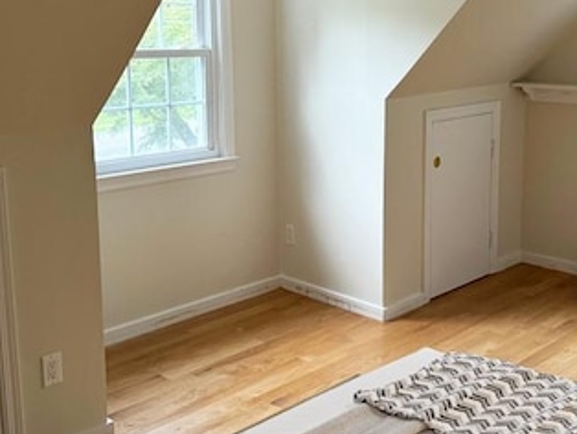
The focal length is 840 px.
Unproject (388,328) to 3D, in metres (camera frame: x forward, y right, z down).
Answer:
(4.41, 0.53, 0.58)

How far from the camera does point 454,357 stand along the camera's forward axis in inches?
106

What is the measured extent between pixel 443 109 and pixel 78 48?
239 centimetres

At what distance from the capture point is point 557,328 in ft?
14.2

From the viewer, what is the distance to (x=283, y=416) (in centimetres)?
246

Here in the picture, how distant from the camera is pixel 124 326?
170 inches

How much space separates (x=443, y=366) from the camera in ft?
8.57

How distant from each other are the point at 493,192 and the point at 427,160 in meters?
0.73

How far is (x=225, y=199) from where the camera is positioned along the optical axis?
4657mm

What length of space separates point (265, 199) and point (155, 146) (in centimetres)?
77

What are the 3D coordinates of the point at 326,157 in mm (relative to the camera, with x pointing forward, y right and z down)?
(4621, 210, -330)

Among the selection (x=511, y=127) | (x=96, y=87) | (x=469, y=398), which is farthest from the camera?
(x=511, y=127)

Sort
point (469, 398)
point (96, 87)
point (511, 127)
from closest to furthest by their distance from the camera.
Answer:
point (469, 398), point (96, 87), point (511, 127)

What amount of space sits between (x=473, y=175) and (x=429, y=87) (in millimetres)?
735

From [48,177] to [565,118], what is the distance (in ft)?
10.6

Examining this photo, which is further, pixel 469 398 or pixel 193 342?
pixel 193 342

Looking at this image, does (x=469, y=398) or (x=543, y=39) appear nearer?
(x=469, y=398)

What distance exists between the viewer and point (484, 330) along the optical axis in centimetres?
433

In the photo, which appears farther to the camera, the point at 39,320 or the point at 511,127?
the point at 511,127

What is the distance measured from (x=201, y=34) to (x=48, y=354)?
195 cm

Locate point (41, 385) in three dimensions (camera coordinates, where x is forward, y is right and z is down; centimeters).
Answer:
(318, -88, 60)

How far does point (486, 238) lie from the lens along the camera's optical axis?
5135 millimetres

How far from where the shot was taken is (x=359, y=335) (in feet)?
14.2
